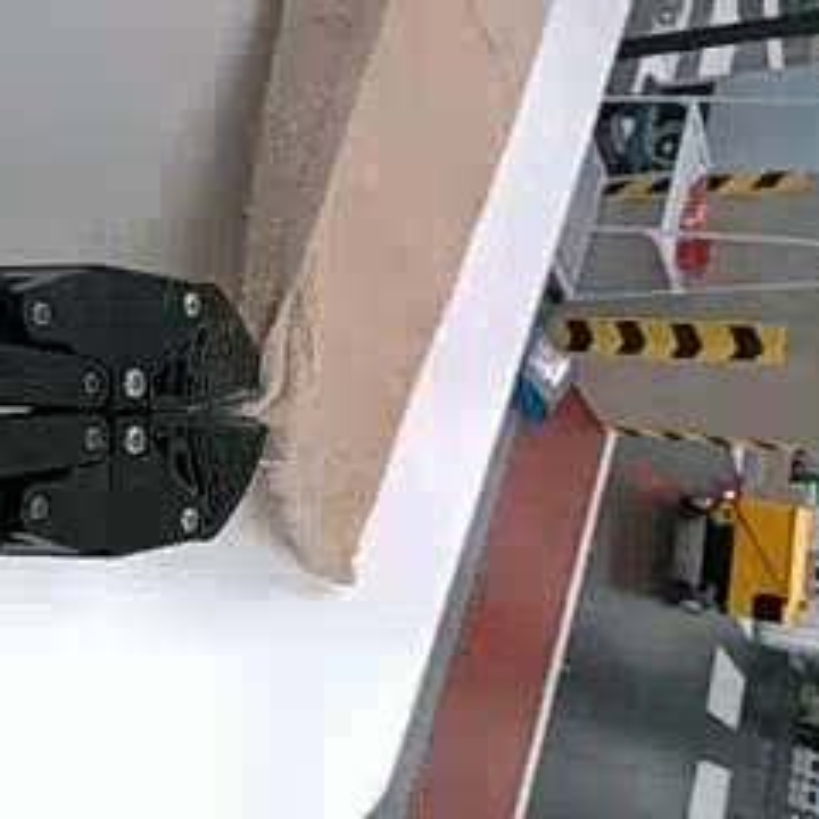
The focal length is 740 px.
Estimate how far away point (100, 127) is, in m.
0.31
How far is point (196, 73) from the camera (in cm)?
34.6
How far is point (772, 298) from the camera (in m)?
2.31
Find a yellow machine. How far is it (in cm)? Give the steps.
Location: (769, 523)
Edge pixels: (764, 503), (764, 619)
Size in the image = 619 - 503 = 116 px
Real size ≈ 68.5 cm
Depth = focal length * real size / size in the image = 740 * 68.5 / 116 = 437.0 cm
